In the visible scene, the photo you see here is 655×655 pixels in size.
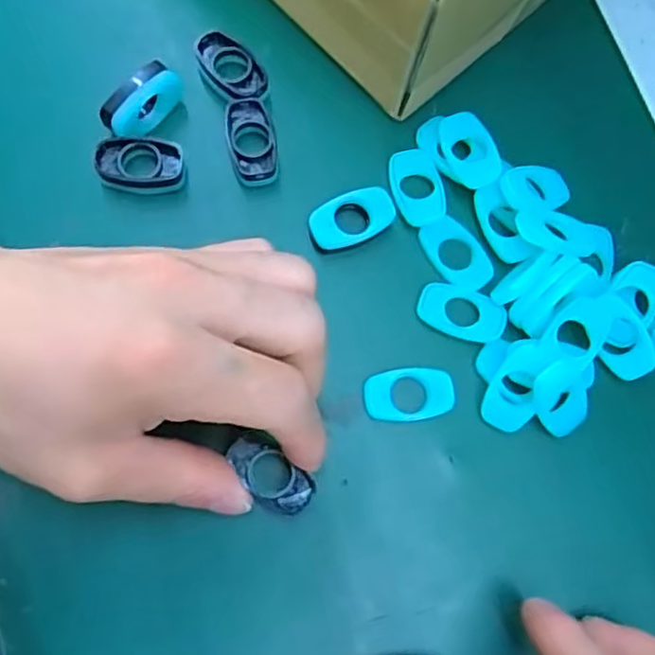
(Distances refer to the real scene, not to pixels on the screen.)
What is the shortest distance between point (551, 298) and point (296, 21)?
15.3 centimetres

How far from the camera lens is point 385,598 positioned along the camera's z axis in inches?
9.02

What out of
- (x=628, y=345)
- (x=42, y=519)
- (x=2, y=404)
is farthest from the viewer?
(x=628, y=345)

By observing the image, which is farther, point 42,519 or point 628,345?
point 628,345

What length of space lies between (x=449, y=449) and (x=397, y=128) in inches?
5.07

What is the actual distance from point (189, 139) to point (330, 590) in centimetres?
18.1

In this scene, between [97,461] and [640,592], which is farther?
[640,592]

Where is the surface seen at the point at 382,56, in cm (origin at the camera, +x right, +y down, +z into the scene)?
(2.1, -10.1, 24.6)

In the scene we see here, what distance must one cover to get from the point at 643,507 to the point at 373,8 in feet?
0.662

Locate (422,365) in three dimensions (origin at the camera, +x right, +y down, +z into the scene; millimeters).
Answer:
(35, 14, 243)

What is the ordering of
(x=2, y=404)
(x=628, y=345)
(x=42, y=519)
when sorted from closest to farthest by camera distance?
(x=2, y=404) → (x=42, y=519) → (x=628, y=345)

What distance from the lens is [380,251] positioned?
0.839 feet

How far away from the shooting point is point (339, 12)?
0.826ft

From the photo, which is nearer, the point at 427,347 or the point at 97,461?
the point at 97,461

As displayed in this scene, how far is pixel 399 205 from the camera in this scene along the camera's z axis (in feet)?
0.831

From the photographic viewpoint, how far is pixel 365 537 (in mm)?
233

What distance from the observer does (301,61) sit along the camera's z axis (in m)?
0.275

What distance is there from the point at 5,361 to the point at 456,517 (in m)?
0.155

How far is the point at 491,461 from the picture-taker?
0.239 m

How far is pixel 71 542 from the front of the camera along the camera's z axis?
22.6 centimetres

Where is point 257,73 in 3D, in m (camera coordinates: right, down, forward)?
(-0.027, -0.100, 0.261)

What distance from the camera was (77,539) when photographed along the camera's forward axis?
0.227 meters

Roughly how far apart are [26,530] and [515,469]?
6.71 inches
